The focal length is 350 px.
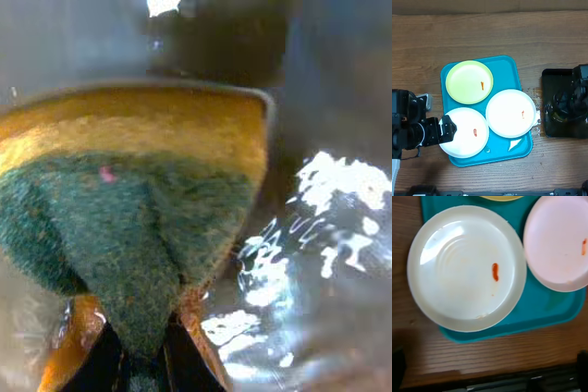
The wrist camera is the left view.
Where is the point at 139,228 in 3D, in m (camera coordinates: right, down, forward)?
(-0.012, 0.006, 0.070)

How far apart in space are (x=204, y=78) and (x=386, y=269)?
0.065 metres

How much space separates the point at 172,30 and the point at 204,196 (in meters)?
0.033

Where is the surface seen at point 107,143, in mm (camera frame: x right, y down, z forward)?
(-18, -11, 69)

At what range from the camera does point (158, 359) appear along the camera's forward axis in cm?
7.1

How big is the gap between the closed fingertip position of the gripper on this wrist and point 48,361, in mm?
40

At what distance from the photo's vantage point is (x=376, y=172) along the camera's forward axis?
83mm

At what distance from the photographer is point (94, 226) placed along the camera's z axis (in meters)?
0.069

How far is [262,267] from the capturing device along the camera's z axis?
92 millimetres

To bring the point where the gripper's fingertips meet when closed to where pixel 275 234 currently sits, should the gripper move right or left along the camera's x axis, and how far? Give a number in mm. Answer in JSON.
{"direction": "right", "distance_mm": 34}

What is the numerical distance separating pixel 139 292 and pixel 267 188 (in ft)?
0.122

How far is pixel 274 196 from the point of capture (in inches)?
3.35

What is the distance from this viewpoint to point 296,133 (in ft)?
0.254

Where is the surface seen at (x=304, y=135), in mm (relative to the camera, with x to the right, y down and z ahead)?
(22, -13, 78)

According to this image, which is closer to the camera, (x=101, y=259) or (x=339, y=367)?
(x=101, y=259)

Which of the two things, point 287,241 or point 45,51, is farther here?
point 287,241

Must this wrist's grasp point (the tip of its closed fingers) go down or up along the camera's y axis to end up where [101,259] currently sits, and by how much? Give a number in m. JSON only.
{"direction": "up", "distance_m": 0.021}

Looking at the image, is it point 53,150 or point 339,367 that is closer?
point 53,150

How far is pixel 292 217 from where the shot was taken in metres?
0.088

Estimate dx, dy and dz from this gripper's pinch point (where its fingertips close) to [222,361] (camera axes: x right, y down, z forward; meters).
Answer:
(0.022, 0.014, 0.011)

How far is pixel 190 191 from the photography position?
2.78 inches

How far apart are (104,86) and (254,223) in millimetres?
47

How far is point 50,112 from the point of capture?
7.1cm

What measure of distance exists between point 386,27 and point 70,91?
6.1cm
